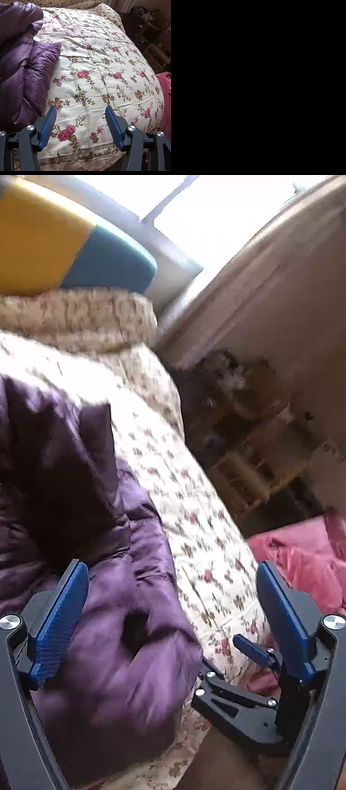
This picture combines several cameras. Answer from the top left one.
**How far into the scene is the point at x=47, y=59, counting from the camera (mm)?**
158 millimeters.

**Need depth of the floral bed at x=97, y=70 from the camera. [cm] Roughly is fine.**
24 centimeters.

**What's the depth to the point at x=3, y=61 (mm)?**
103 millimeters.

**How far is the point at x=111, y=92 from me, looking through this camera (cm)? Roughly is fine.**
21 centimeters.

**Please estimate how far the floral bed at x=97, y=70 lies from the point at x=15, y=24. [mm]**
192 millimeters.

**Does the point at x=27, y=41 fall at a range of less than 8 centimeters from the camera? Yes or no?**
No.

